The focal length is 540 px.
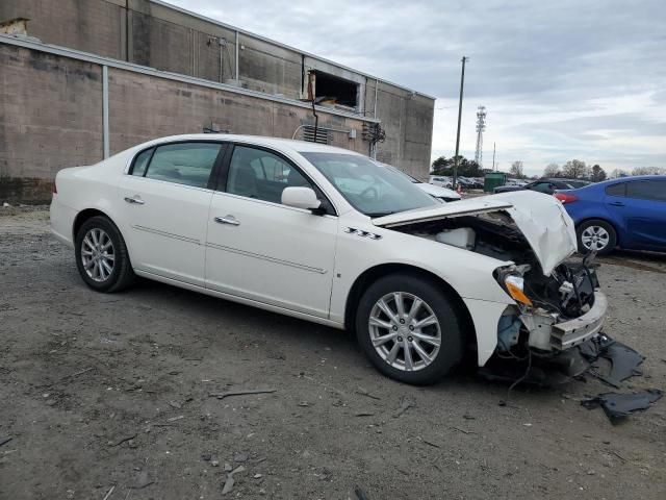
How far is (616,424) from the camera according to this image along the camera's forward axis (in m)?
3.25

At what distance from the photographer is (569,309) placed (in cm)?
377

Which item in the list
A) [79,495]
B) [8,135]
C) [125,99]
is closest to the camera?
[79,495]

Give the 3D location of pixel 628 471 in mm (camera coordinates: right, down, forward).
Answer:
(1504, 1127, 2756)

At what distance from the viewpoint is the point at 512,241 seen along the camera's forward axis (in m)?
3.99

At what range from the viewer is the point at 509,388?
3.55 meters

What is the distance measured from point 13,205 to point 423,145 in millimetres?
34310

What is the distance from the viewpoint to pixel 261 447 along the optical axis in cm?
278

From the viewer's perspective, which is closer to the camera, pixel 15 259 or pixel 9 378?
pixel 9 378

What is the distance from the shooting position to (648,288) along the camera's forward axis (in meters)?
6.93

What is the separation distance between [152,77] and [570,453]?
14507 mm

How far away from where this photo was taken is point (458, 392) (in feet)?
11.7

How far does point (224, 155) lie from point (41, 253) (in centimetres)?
370

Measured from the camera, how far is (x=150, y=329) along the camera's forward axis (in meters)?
4.35

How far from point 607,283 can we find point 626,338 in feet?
8.05

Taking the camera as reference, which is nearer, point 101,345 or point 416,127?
point 101,345

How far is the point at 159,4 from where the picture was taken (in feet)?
76.1

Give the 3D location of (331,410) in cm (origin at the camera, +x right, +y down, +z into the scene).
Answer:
(-1, 95, 321)

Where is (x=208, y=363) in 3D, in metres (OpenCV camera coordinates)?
(-0.87, 0.79, 3.78)

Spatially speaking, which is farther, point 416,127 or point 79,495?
point 416,127

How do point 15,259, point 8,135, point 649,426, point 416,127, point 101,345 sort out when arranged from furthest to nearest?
point 416,127, point 8,135, point 15,259, point 101,345, point 649,426

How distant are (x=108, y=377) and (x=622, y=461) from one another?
303 centimetres

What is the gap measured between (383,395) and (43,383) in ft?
6.88
